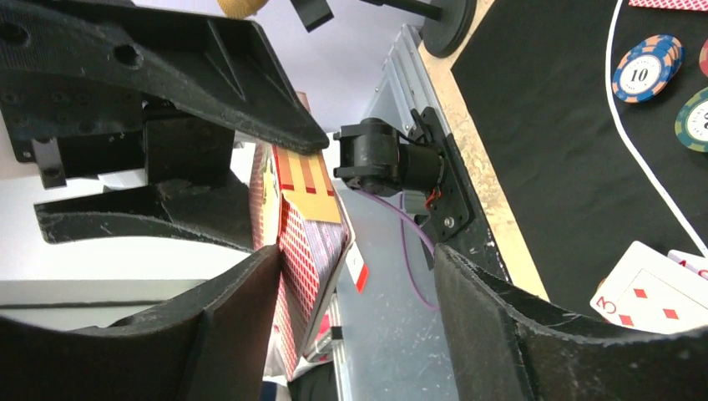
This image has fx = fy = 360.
(1) Guess how far point (436, 380) is from the lens.
Solution: 19.1 in.
(2) Can you tell me which is farther away, point (207, 291) or point (519, 64)?
Solution: Point (519, 64).
(3) Is the separation between point (24, 247) and the camera under 50 in?
Solution: Nope.
(4) What is the depth value of point (118, 259)?
Solution: 90.1 in.
(5) Of the two, point (208, 311) and point (597, 19), which is closest to the camera?
Solution: Point (208, 311).
